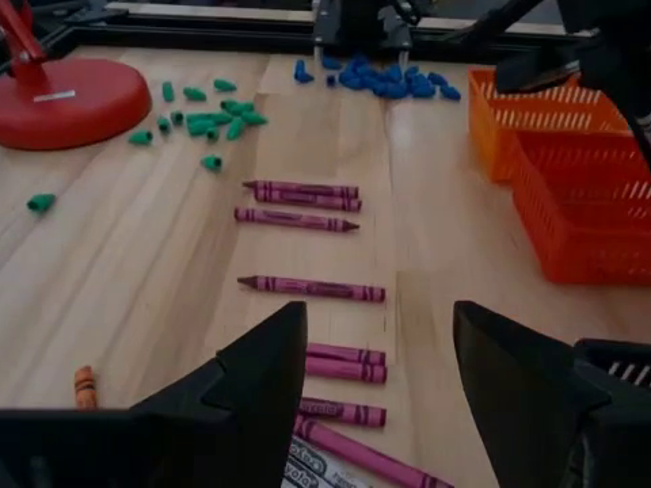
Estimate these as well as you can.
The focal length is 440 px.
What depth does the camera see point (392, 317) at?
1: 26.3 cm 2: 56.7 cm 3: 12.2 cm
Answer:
1
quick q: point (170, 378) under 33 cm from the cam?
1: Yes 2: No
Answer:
1
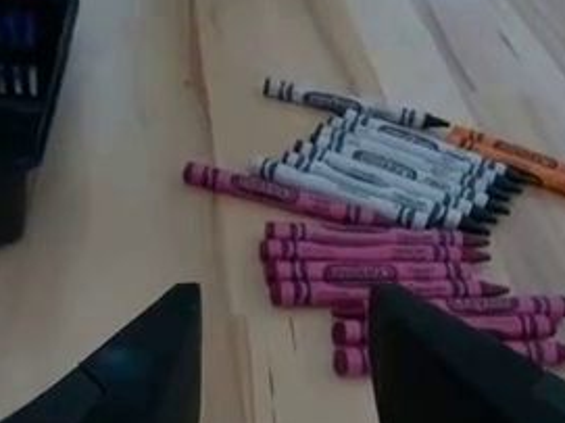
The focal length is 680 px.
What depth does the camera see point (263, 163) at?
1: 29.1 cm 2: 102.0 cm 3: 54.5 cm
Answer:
1
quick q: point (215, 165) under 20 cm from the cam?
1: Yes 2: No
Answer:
2
